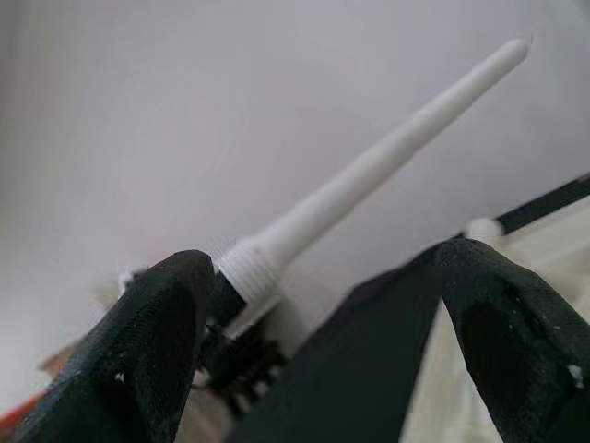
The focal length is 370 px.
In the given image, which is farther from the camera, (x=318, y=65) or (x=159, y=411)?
(x=318, y=65)

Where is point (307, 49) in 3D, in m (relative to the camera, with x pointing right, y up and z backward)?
(0.029, 0.379, -0.841)

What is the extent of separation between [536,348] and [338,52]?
855 mm

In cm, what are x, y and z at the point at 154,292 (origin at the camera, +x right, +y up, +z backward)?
(-2.8, -1.5, -7.3)

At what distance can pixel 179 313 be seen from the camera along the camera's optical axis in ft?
0.25

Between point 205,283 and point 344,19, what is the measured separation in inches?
33.39

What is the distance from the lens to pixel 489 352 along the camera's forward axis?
7.6 centimetres

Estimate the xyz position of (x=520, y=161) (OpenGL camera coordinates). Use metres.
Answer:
(0.468, 0.114, -0.767)

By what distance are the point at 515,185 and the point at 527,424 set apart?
83.7cm

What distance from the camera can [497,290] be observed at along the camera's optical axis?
0.238 feet

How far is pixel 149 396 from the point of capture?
6.4 centimetres

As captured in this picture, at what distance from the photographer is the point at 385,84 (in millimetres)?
811

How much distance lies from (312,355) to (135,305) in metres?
0.69

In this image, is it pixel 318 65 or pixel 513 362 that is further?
pixel 318 65

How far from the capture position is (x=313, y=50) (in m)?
0.84

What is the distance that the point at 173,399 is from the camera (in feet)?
0.24

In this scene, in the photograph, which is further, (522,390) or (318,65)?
(318,65)

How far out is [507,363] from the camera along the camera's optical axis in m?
0.07

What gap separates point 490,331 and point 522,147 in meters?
0.82

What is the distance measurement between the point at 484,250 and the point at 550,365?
0.03m

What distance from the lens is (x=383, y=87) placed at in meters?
0.81
